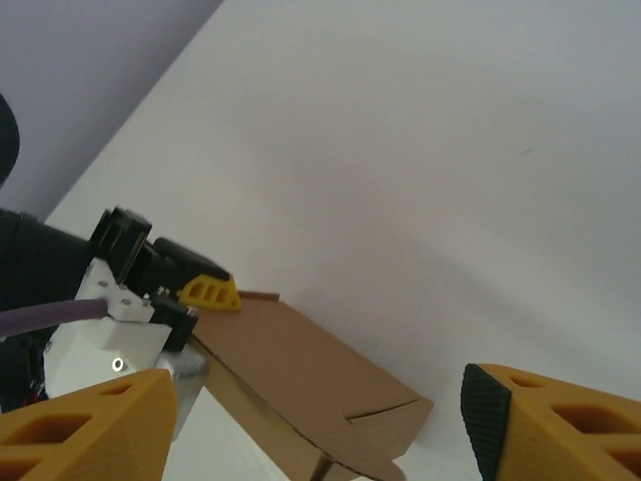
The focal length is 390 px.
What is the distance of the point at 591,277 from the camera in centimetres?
24.9

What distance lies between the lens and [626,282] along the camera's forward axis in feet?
0.785

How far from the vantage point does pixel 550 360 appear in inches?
9.51

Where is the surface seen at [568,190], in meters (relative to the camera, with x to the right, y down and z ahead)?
(0.175, -0.035, 0.276)

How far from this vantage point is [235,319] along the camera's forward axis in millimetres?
234

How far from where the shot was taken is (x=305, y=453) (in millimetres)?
148

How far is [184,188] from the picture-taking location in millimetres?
480

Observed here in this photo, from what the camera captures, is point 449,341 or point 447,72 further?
point 447,72

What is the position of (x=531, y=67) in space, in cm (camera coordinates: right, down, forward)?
(17.7, -14.6, 32.9)

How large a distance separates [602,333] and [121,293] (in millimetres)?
266

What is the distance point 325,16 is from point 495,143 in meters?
0.301

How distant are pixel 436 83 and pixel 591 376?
27.3cm

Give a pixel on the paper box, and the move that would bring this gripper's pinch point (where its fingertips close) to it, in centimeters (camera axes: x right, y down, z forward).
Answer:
(300, 366), offset (-1.3, 3.3, 11.8)

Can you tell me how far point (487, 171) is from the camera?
1.016 feet

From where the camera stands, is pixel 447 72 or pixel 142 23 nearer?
pixel 447 72

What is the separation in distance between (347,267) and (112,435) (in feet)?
0.896

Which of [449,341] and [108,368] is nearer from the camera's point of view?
[108,368]

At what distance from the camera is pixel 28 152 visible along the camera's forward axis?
23.87 inches
